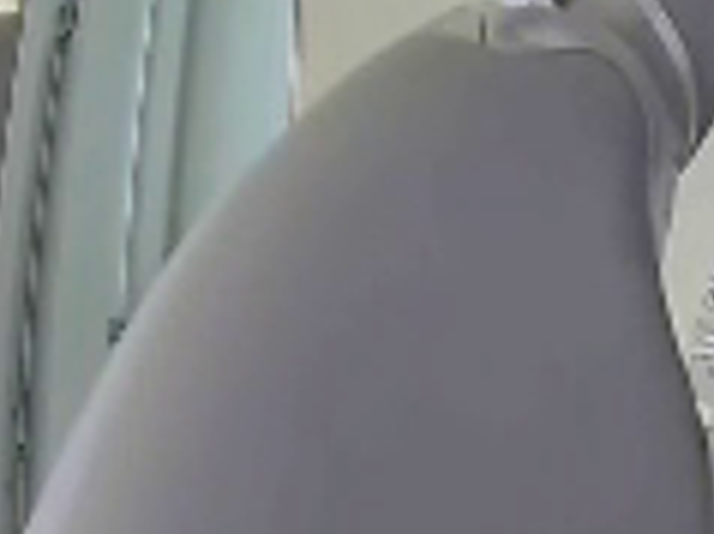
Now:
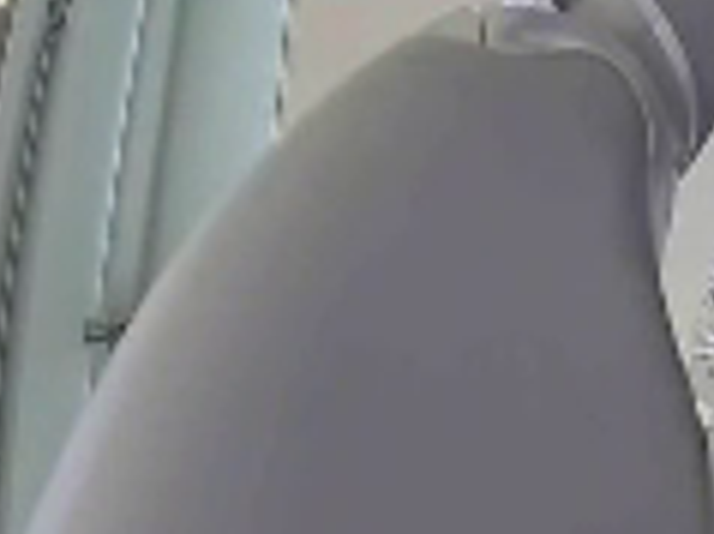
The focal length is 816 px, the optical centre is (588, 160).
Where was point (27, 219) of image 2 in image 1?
[47, 224]
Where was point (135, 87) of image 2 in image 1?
[148, 85]
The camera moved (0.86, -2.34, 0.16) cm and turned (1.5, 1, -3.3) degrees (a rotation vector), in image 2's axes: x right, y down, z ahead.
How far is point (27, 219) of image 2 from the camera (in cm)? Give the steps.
In image 1: (47, 224)
Lens distortion: too large to triangulate
Estimated depth ≈ 169.4 cm
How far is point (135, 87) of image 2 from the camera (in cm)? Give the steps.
In image 1: (148, 85)
Lens distortion: too large to triangulate
Estimated depth ≈ 200.7 cm
